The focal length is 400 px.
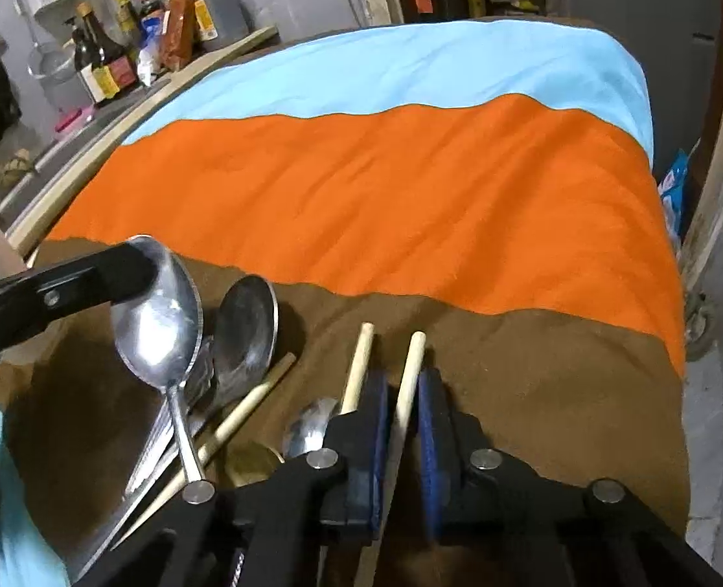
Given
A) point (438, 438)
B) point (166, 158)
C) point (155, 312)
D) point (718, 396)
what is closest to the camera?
point (438, 438)

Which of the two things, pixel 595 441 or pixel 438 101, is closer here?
pixel 595 441

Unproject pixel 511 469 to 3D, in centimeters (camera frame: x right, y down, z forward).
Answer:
(3.1, 3.8, 7.5)

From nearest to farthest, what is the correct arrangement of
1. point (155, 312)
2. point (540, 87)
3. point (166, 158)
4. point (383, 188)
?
point (155, 312) → point (383, 188) → point (540, 87) → point (166, 158)

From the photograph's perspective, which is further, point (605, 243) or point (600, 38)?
point (600, 38)

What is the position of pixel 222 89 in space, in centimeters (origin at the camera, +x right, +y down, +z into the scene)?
(-15.3, -21.5, 36.8)

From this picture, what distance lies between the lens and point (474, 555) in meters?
0.09

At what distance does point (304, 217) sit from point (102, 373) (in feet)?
0.43

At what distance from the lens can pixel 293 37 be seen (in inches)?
27.84

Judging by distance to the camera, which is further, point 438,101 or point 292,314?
point 438,101

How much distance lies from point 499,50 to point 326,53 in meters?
0.17

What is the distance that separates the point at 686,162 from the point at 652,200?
1010 millimetres

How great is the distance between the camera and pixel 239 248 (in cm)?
19.6

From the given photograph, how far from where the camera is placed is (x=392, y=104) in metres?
0.26

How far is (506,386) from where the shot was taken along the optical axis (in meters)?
0.12

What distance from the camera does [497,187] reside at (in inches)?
6.84

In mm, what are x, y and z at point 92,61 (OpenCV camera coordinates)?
(-646, -525, 652)

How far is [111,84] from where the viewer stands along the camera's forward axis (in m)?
0.68

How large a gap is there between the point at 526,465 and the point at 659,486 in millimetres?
64

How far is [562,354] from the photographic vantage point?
4.64 inches

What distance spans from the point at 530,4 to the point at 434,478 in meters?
1.83

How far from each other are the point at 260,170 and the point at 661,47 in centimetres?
107.4

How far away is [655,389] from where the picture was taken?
10.5 cm
